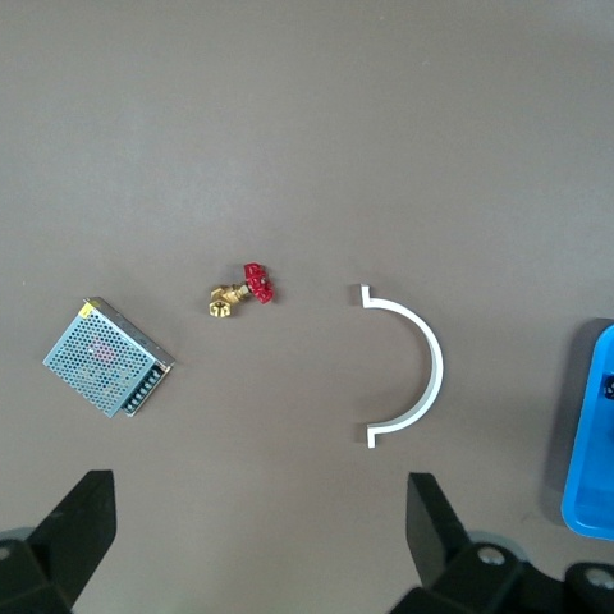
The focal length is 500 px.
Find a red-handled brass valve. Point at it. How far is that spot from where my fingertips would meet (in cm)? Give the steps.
Where the fingertips would meet: at (260, 499), depth ≈ 16.4 cm
Red-handled brass valve: at (257, 284), depth ≈ 56.8 cm
Forward = object depth - fingertip depth = 56.8 - 16.4 = 40.4 cm
Right of the fingertips ≈ -2.9 cm
Down from the fingertips ≈ -9.4 cm
Straight-line distance = sqrt(forward^2 + right^2 + down^2) = sqrt(40.4^2 + (-2.9)^2 + (-9.4)^2) = 41.6 cm
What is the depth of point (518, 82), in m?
0.559
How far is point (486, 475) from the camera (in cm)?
62.1
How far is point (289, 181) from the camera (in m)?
0.593
